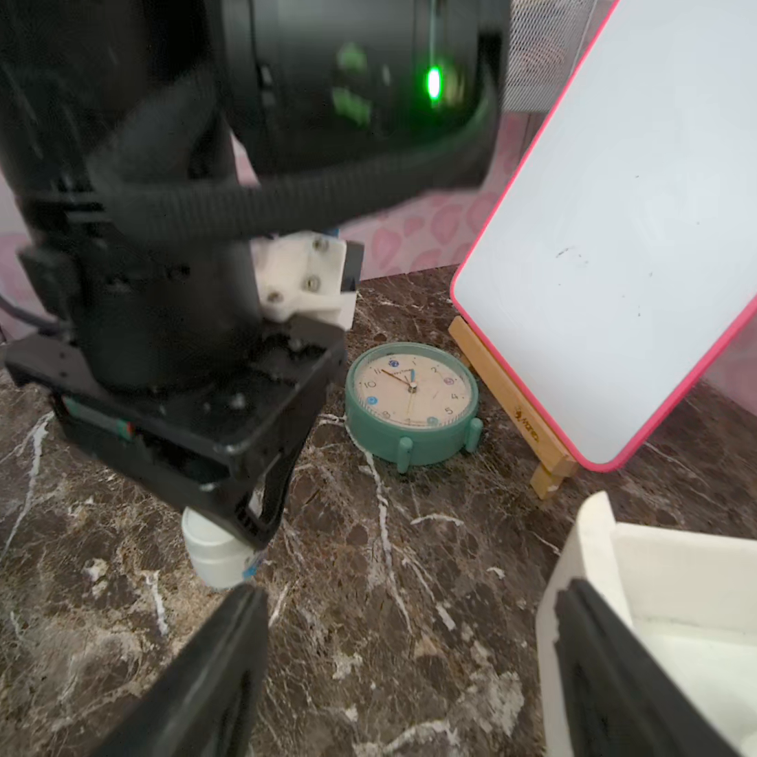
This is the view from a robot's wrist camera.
Tell me the sideways offset of the small green clock at pixel [413, 401] relative to the end effector. I need it in m.
0.004 m right
How far should I advance the hand so its fingertips are level with the small green clock at pixel [413, 401]? I need it in m.
about 0.294 m
